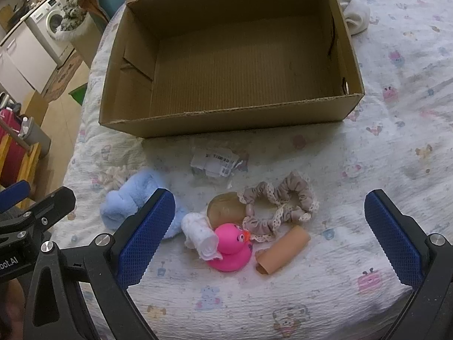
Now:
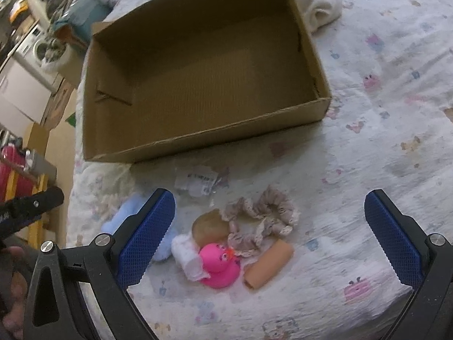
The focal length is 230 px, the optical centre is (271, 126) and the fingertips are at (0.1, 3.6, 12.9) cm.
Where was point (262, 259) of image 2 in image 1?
[277, 245]
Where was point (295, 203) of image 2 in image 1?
[315, 193]
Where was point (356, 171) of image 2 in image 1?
[374, 168]
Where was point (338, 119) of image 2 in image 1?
[358, 122]
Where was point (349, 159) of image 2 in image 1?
[367, 157]
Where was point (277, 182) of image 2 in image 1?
[299, 171]
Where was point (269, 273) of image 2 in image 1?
[283, 259]
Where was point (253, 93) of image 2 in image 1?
[279, 86]
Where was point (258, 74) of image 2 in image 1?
[286, 69]
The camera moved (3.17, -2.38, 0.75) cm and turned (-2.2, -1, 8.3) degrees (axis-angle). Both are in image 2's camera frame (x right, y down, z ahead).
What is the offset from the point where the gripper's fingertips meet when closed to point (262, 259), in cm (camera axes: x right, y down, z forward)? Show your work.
Same point in image 1: (277, 245)
Lens distortion: too large to triangulate
Depth by eye ≈ 18.1 cm
Right of the camera ≈ -0.7 cm
Down from the camera ≈ 11.9 cm
From the fingertips = (right, down, depth) - fingertips = (-0.7, 11.9, 18.1) - (0.1, 3.6, 12.9) = (-0.8, 8.3, 5.2) cm
Between the fingers? no
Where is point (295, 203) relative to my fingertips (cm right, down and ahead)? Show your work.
Same point in image 1: (315, 193)
Lens distortion: small
Without the rotation = (315, 193) rotated by (2.2, 1, -8.3) degrees = (327, 177)
Parallax in x = 327 - 295 = 32 px
Pixels from centre = 327 - 271 = 56 px
Depth = (focal length * move right - pixels from centre * move ahead) / parallax = (230 * 3.17 - 56 * 0.75) / 32 = (729.1 - 42) / 32 = 687.1 / 32 = 21.5 cm
Right of the camera ≈ 2.4 cm
Down from the camera ≈ 7.5 cm
From the fingertips = (right, down, depth) - fingertips = (2.4, 7.5, 21.5) - (0.1, 3.6, 12.9) = (2.3, 3.9, 8.6) cm
Between the fingers? no
